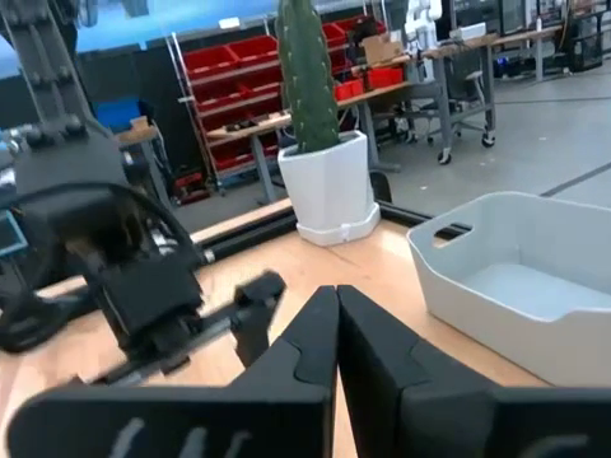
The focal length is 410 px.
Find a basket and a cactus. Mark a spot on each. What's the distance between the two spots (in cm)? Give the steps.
Basket: at (564, 284), depth ≈ 38.2 cm
Cactus: at (298, 26), depth ≈ 53.2 cm
Difference in the image plane ≈ 40.0 cm
Depth difference = 53.2 − 38.2 = 15.0 cm
Total distance = √(difference in the image plane² + depth difference²) = √(40.0² + 15.0²) = 42.7 cm
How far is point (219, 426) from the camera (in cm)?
3.6
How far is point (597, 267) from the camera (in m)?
0.358
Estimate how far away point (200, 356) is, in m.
0.420
